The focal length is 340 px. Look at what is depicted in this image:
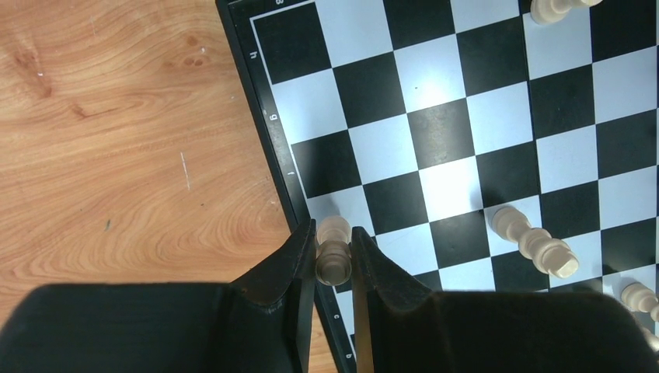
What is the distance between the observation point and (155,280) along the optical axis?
0.726ft

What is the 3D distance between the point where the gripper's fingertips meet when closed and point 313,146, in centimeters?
5.3

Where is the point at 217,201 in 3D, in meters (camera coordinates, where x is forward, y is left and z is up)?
(0.206, 0.072, -0.007)

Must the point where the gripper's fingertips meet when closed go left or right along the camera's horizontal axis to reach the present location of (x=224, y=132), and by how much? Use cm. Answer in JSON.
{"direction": "left", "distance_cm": 6.4}

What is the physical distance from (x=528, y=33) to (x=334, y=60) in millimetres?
97

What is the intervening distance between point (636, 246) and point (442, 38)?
170mm

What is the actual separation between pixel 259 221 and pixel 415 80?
12.2 centimetres

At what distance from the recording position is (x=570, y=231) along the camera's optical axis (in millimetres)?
194

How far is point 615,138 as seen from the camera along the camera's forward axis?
179mm

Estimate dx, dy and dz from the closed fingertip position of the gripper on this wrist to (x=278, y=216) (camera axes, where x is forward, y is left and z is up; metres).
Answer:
(0.059, 0.035, 0.002)

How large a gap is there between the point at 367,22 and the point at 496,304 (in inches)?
6.29

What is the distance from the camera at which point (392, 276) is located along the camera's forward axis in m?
0.09

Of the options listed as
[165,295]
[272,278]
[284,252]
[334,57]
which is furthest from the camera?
[334,57]

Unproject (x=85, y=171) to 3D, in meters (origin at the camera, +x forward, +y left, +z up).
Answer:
(0.200, 0.150, 0.011)

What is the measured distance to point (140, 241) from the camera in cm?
21.3

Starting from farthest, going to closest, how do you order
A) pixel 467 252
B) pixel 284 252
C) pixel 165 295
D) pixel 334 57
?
1. pixel 467 252
2. pixel 334 57
3. pixel 284 252
4. pixel 165 295

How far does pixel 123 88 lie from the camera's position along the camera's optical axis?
18.7 cm

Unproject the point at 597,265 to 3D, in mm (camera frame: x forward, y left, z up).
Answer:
(201, -158, -46)

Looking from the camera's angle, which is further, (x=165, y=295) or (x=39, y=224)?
(x=39, y=224)

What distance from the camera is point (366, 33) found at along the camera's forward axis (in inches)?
6.47

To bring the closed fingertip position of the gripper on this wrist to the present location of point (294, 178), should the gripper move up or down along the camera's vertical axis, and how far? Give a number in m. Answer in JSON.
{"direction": "up", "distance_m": 0.025}

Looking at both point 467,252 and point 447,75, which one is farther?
point 467,252

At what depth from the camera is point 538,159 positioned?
0.18 m

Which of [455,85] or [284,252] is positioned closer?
[284,252]

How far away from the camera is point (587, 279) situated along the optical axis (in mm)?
203

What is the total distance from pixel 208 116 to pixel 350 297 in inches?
5.37

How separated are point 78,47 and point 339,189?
0.531ft
